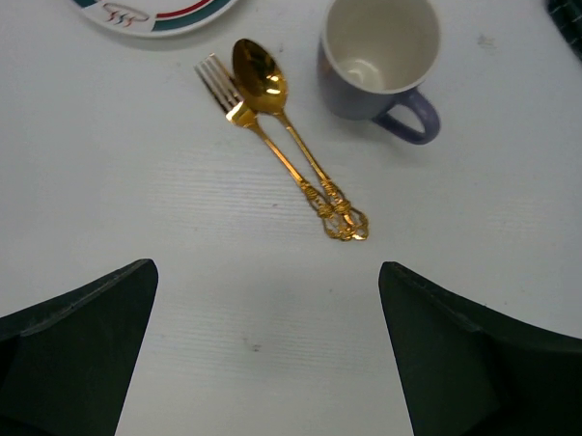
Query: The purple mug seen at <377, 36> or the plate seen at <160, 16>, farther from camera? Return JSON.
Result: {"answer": "plate"}
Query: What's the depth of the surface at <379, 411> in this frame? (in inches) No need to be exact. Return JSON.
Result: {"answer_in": 13}
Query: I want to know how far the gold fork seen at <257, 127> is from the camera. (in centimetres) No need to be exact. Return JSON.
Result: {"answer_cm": 34}
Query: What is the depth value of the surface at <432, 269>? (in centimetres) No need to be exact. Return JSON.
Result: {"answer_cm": 35}
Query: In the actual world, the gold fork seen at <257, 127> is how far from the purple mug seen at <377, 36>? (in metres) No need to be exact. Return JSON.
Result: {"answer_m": 0.12}
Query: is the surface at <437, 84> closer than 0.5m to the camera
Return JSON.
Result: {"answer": true}
